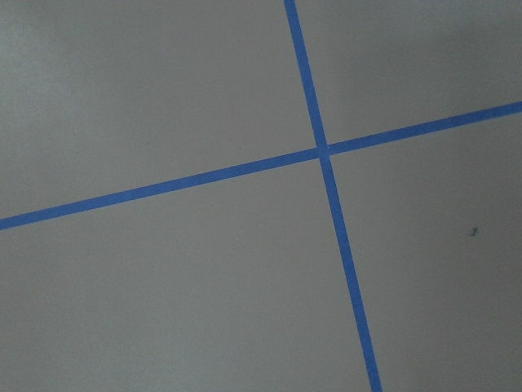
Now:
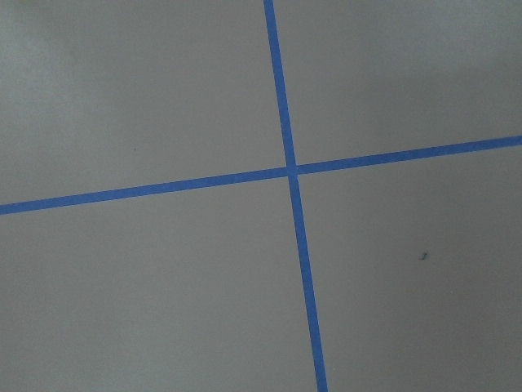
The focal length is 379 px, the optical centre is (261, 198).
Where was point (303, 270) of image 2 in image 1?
[345, 259]
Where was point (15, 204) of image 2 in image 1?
[23, 215]
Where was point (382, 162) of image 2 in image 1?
[421, 133]
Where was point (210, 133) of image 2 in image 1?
[229, 117]
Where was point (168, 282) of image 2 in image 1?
[199, 285]
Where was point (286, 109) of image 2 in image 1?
[311, 83]
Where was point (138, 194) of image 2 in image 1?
[156, 192]
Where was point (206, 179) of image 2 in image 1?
[230, 168]
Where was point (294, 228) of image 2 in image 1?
[331, 214]
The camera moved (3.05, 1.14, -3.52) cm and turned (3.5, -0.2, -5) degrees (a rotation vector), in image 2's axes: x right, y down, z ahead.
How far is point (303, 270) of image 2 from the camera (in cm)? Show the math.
Match in image 1: (345, 259)
Lens distortion: small
Corrected for the turn = (345, 259) rotated by (-3.5, 0.2, 5) degrees = (341, 290)
Parallax in x = 341 - 303 = 38 px
Pixels from centre = 341 - 261 = 80 px
Depth = (focal length * move right - pixels from centre * move ahead) / parallax = (379 * 3.05 - 80 * (-3.52)) / 38 = (1155.95 - (-281.6)) / 38 = 1437.55 / 38 = 37.8 cm
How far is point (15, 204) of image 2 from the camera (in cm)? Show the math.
Match in image 1: (23, 215)
Lens distortion: small
Corrected for the turn = (23, 215) rotated by (-3.5, 0.2, 5) degrees = (23, 217)
Parallax in y = 217 - 204 = 13 px
Pixels from centre = 217 - 198 = 19 px
Depth = (focal length * move down - pixels from centre * move ahead) / parallax = (379 * 1.14 - 19 * (-3.52)) / 13 = (432.06 - (-66.88)) / 13 = 498.94 / 13 = 38.4 cm
